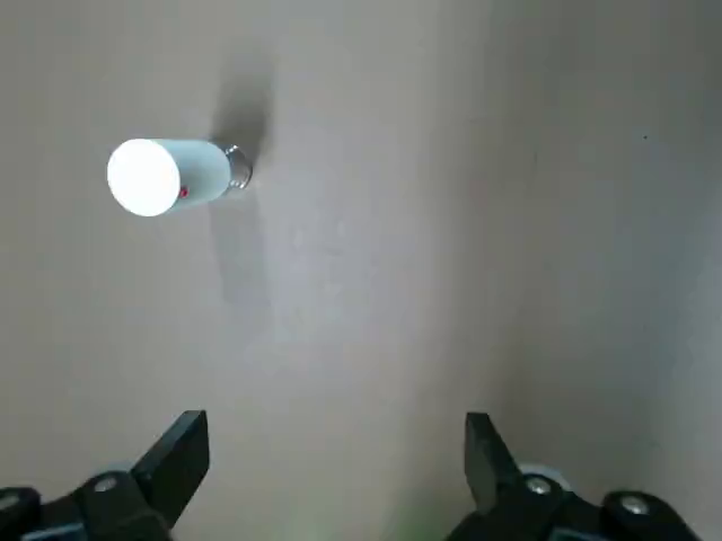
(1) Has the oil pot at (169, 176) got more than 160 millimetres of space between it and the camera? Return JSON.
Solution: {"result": true}
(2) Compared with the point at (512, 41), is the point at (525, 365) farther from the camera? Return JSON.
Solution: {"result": true}
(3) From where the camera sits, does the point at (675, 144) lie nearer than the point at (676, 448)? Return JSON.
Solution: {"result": true}
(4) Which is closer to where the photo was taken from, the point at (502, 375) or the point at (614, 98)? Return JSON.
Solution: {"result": "point at (614, 98)"}
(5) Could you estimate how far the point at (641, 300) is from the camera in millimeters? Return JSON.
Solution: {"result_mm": 518}
